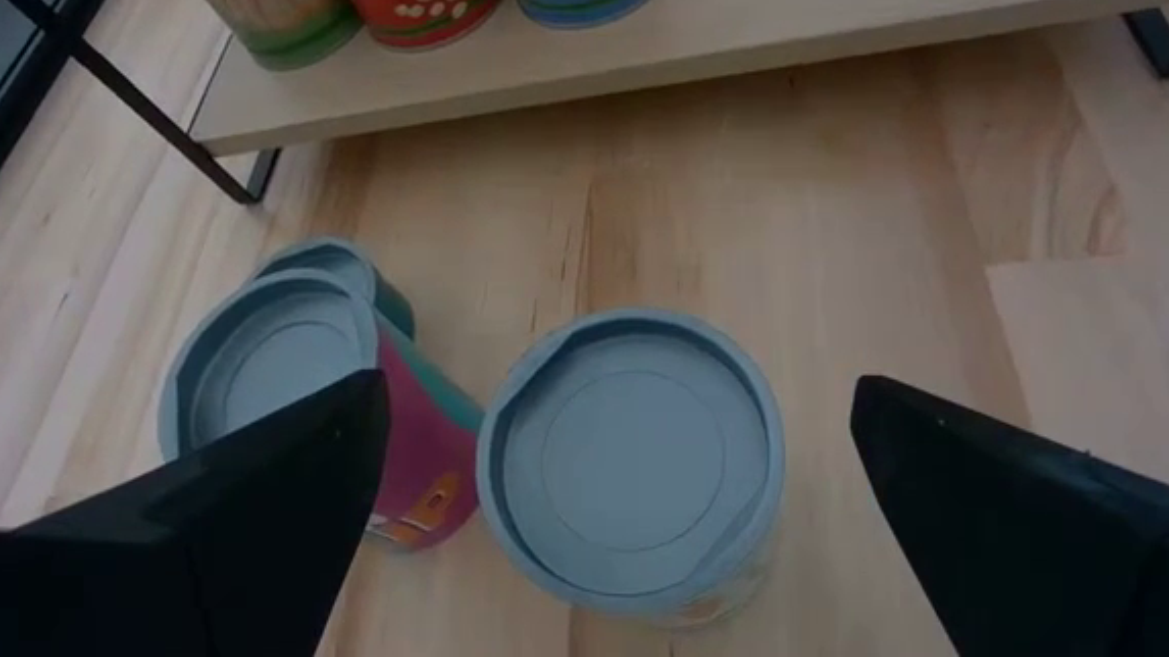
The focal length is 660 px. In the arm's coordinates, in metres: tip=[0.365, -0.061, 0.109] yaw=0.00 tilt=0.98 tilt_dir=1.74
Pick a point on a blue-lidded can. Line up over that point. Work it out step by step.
Blue-lidded can: pixel (629, 458)
Going straight down, the gripper lands at: (667, 481)
Offset right in the image ≈ -0.008 m
Offset up in the image ≈ 0.006 m
Image right, in the arm's axes = (cos(yaw), sin(yaw)) = (cos(0.00), sin(0.00)) = (1.000, 0.000)
Image up, in the arm's axes = (-sin(yaw), cos(yaw)) = (0.000, 1.000)
Move = offset right × image right + offset up × image up = -0.008 × (1.000, 0.000) + 0.006 × (0.000, 1.000) = (-0.008, 0.006) m
Goal = tip + move = (0.365, -0.061) + (-0.008, 0.006) = (0.357, -0.055) m
Length of the move = √((-0.008)² + 0.006²) = 0.010 m
Lined up before moving (within 0.02 m)? 0.010 < 0.02, so yes
